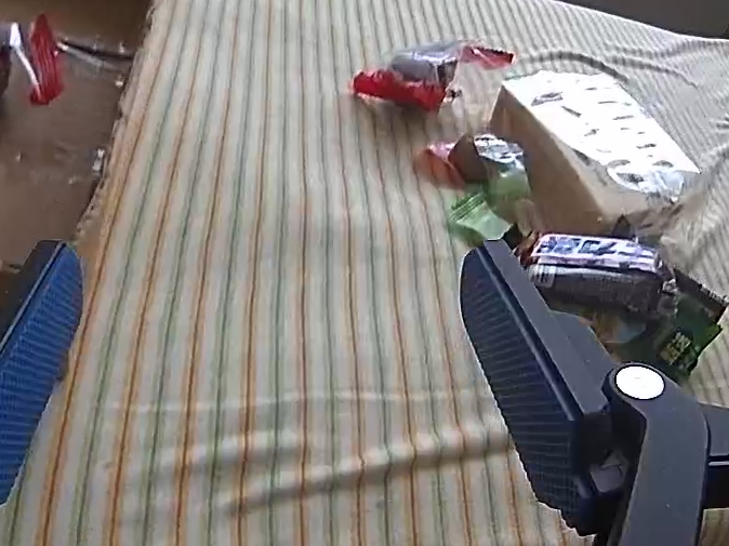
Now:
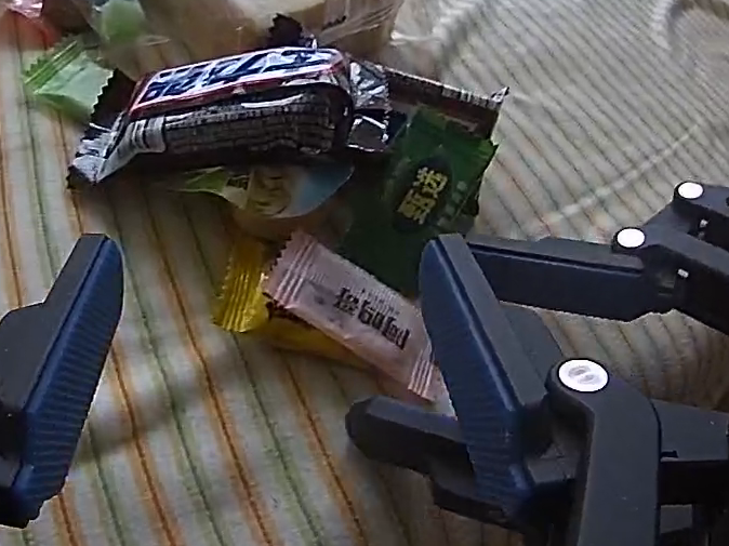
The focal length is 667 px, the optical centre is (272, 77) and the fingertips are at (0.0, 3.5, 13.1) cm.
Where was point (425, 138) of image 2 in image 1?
[684, 315]
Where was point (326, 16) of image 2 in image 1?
[643, 221]
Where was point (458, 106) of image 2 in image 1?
[706, 299]
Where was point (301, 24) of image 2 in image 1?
[630, 223]
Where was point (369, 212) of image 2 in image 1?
[646, 350]
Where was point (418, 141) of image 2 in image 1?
[680, 315]
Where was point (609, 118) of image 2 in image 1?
out of view
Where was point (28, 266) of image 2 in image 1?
[456, 340]
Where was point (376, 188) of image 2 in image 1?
[653, 337]
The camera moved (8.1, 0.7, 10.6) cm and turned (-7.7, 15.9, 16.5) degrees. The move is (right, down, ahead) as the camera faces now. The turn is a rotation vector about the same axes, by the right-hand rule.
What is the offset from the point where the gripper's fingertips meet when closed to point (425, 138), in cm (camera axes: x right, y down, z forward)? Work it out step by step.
Same point in image 1: (684, 315)
Lens distortion: too large to triangulate
Estimated depth ≈ 17.8 cm
Right of the camera = (x - centre x) · depth / focal length = (425 - 272) · 17.8 / 667 = 4.1 cm
Down from the camera = (y - centre y) · depth / focal length = (138 - 77) · 17.8 / 667 = 1.6 cm
Offset = (right, down, depth) - fingertips = (4.1, 1.6, 17.8) - (0.0, 3.5, 13.1) = (4.1, -1.9, 4.7) cm
Between the fingers? no
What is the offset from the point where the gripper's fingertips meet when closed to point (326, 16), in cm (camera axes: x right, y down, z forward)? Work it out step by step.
Same point in image 1: (643, 221)
Lens distortion: too large to triangulate
Estimated depth ≈ 20.3 cm
Right of the camera = (x - centre x) · depth / focal length = (326 - 272) · 20.3 / 667 = 1.6 cm
Down from the camera = (y - centre y) · depth / focal length = (16 - 77) · 20.3 / 667 = -1.9 cm
Offset = (right, down, depth) - fingertips = (1.6, -1.9, 20.3) - (0.0, 3.5, 13.1) = (1.6, -5.4, 7.2) cm
Between the fingers? no
